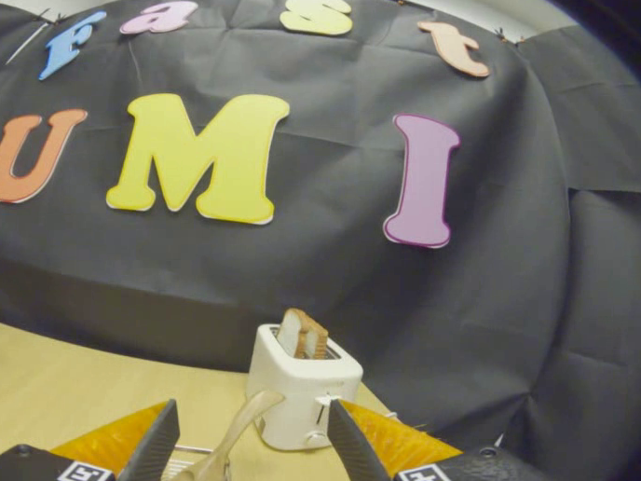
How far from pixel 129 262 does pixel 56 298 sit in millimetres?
214

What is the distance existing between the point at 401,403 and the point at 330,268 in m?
0.386

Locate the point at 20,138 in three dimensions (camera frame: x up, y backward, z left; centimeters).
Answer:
(38.4, -48.1, 74.9)

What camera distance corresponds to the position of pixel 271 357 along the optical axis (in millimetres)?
372

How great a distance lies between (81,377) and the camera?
1.198ft

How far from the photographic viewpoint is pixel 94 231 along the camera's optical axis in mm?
493

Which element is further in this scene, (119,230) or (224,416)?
(119,230)

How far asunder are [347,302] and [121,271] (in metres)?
0.441

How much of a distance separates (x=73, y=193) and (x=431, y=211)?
28.97 inches

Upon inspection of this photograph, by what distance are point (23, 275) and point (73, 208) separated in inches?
8.70

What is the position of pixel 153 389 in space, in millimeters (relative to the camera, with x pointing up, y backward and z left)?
(-284, -410, 280)

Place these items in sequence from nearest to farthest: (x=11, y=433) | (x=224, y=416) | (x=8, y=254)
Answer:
(x=11, y=433)
(x=224, y=416)
(x=8, y=254)

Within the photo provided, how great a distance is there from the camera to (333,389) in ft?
1.095

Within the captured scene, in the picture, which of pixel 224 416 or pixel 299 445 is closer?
pixel 299 445

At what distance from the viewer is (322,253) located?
0.557 metres

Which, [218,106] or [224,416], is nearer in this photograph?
[224,416]

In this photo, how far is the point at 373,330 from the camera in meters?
0.599

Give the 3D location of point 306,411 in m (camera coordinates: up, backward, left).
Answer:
(-0.231, -0.319, 0.008)

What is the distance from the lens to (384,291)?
588 millimetres

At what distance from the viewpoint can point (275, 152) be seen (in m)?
0.561

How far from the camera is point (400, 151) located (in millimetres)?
579

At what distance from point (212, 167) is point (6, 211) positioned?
0.541m

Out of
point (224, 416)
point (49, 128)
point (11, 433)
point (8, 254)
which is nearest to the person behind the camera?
point (11, 433)
